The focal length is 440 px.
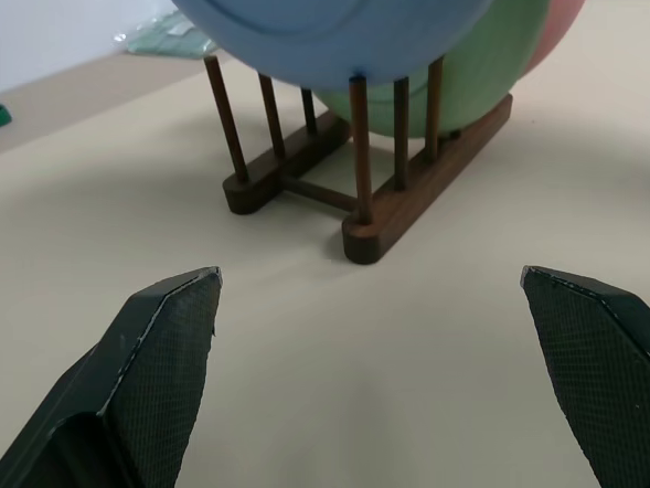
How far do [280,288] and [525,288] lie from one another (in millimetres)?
149

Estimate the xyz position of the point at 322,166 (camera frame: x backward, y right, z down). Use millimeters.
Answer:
(-326, -1, -58)

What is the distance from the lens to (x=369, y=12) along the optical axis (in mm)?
168

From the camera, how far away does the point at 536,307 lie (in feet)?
0.314

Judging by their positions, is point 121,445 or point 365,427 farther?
point 365,427

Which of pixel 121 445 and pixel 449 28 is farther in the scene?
pixel 449 28

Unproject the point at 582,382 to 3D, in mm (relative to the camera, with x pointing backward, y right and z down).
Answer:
(-79, 48, 26)

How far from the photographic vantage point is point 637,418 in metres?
0.064

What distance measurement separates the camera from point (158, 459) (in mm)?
67

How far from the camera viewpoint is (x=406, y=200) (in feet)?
0.831

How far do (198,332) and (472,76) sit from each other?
222 millimetres

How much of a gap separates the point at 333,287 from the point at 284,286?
27 mm

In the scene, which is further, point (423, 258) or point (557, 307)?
point (423, 258)

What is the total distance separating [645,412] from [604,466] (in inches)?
0.67

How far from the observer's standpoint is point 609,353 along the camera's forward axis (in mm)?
70

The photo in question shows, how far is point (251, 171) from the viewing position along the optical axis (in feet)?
0.967

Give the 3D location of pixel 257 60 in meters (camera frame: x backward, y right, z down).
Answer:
(-0.219, -0.034, -0.093)

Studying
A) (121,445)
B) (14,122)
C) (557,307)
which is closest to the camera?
(121,445)

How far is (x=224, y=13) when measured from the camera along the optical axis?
208mm

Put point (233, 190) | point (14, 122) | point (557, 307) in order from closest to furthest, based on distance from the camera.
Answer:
point (557, 307) → point (233, 190) → point (14, 122)

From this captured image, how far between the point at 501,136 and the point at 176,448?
32.9cm

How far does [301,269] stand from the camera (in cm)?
24.1
